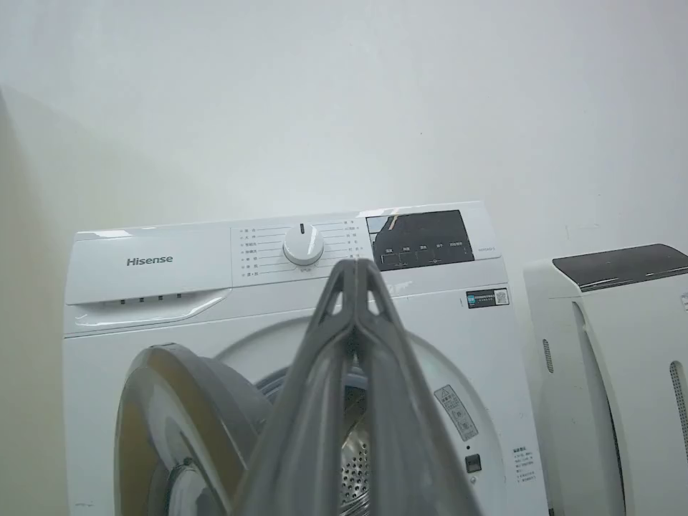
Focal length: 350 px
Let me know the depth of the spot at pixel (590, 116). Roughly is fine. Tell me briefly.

The range from the camera to the spot at pixel (590, 116) is 45 inches.

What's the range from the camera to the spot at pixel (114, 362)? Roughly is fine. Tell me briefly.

The camera is separated from the spot at pixel (114, 362) by 17 inches.

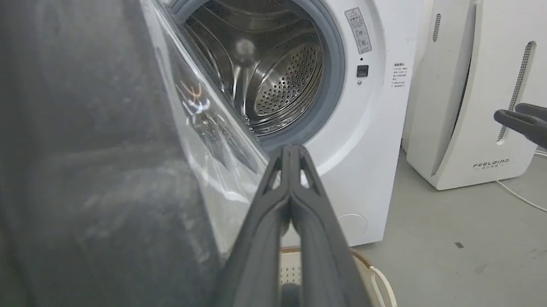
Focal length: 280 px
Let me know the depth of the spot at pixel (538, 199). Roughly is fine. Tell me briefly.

The range from the camera to the spot at pixel (538, 199) is 33 inches.

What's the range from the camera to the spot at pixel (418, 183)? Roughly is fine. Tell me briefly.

The camera is separated from the spot at pixel (418, 183) by 38 inches.

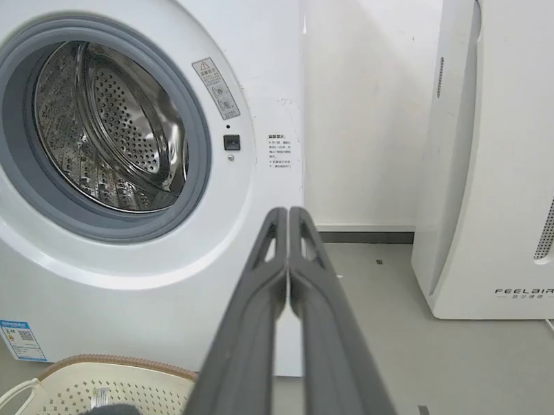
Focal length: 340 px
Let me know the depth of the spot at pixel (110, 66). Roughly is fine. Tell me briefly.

The range from the camera to the spot at pixel (110, 66) is 31 inches.

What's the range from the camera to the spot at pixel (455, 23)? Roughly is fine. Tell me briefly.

The camera is separated from the spot at pixel (455, 23) by 23 inches.

